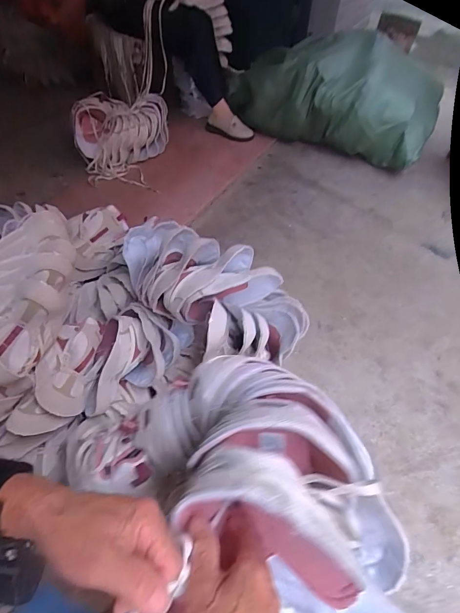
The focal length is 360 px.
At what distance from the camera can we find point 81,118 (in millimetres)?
1456

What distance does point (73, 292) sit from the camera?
87.4cm

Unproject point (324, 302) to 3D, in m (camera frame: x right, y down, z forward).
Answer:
(0.289, -0.011, 1.102)

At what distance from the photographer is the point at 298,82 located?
147.1 centimetres

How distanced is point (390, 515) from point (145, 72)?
81.98 inches

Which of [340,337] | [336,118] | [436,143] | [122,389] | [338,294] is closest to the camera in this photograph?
[122,389]

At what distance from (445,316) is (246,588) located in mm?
1059

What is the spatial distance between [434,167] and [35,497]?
193.0 centimetres

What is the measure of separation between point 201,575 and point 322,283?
3.232 feet

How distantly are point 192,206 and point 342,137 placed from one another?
29.74 inches

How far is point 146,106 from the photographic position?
1546mm

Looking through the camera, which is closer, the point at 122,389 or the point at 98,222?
the point at 122,389

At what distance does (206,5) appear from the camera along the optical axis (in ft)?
5.321

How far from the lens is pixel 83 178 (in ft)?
4.775

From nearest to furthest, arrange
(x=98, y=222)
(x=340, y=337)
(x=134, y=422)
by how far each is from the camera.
(x=134, y=422), (x=98, y=222), (x=340, y=337)

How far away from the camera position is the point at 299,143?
164.6cm

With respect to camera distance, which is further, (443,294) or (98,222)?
(443,294)

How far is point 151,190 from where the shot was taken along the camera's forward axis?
54.47 inches

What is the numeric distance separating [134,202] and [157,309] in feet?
2.568

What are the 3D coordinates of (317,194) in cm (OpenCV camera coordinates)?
(36.1, -46.6, 149.0)

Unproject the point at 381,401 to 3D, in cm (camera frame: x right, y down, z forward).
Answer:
(37.5, 23.6, 89.4)

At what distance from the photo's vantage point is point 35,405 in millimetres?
604

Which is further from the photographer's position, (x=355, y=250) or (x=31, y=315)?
(x=355, y=250)
